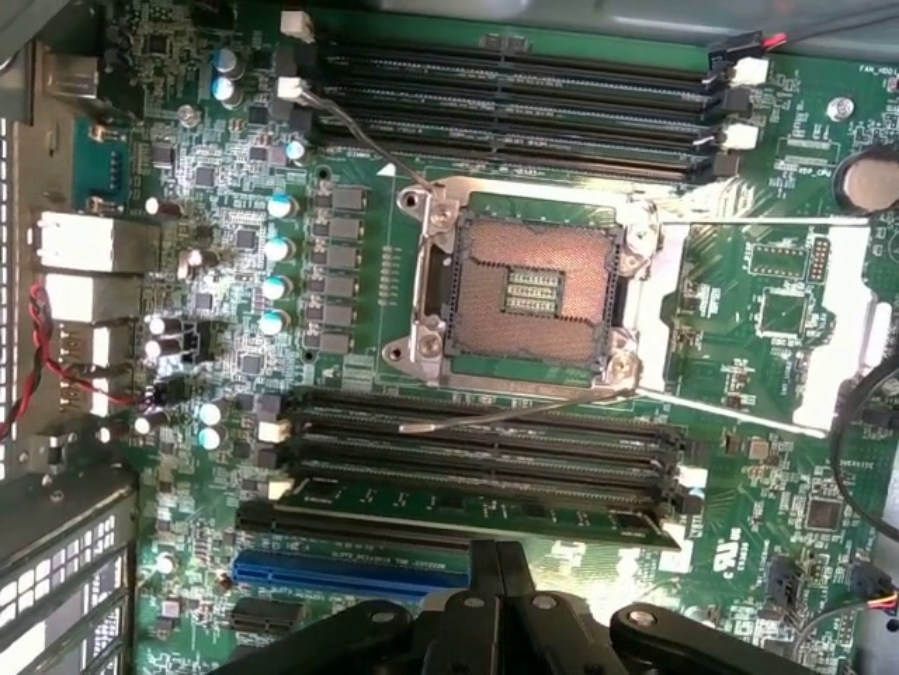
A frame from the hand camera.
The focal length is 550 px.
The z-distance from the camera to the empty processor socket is 20.2 centimeters.
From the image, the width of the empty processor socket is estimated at 5.9 centimeters.
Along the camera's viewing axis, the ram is 19.6 centimeters out.
